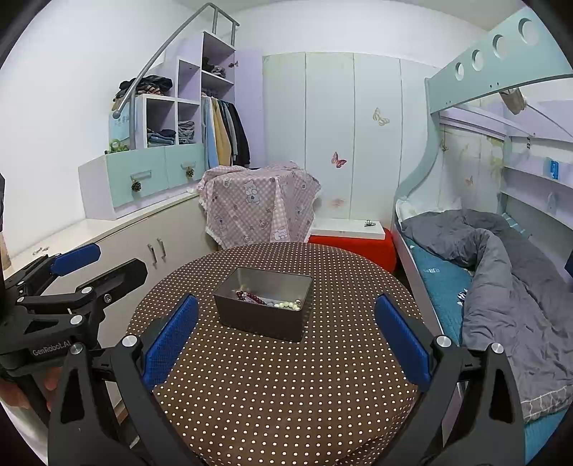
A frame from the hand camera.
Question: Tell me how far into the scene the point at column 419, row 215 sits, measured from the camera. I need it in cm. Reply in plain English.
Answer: Seen from the camera, the point at column 419, row 215 lies at a depth of 137.7 centimeters.

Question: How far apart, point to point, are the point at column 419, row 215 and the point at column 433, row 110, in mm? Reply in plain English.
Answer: The 3D distance between the point at column 419, row 215 and the point at column 433, row 110 comes to 834 millimeters.

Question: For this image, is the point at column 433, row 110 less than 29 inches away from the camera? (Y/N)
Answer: N

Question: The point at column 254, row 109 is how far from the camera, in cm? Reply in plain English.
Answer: In camera coordinates, the point at column 254, row 109 has a depth of 159.2 centimeters.

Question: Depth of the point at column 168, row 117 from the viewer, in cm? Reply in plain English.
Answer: In camera coordinates, the point at column 168, row 117 has a depth of 102.1 centimeters.

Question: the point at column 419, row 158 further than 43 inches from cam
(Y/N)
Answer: Y

